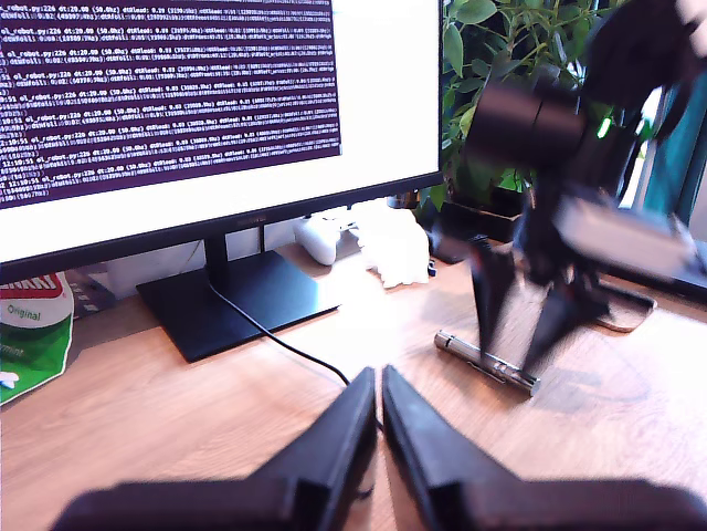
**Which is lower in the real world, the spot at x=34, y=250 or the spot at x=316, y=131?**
The spot at x=34, y=250.

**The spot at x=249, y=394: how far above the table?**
0.0 inches.

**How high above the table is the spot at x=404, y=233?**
1.8 inches.

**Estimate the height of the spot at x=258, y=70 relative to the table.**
10.1 inches.

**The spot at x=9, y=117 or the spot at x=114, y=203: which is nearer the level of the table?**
The spot at x=114, y=203.

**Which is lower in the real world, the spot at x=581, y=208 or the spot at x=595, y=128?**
The spot at x=581, y=208.

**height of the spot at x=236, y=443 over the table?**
0.0 inches.

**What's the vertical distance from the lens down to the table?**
12.0 inches.

